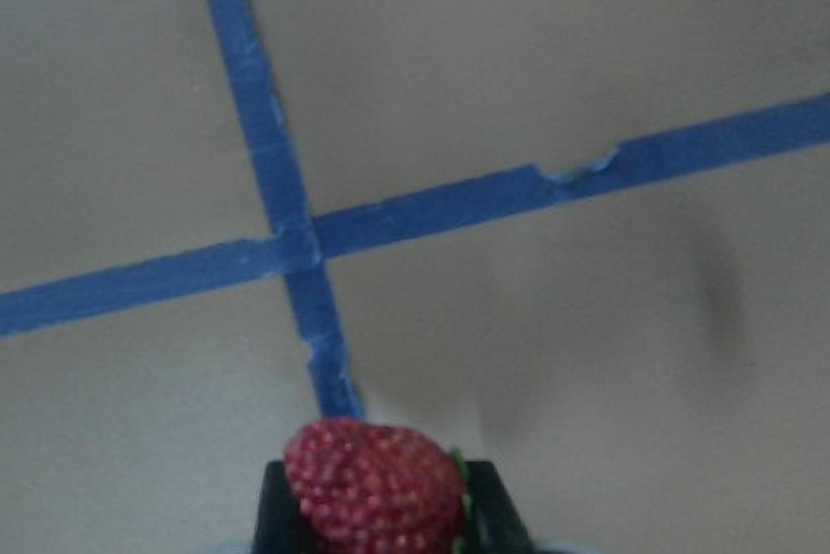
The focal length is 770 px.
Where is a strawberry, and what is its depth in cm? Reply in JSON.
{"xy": [379, 493], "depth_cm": 13.2}
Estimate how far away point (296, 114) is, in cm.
16.5
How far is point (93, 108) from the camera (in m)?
0.169
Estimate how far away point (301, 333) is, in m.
0.172
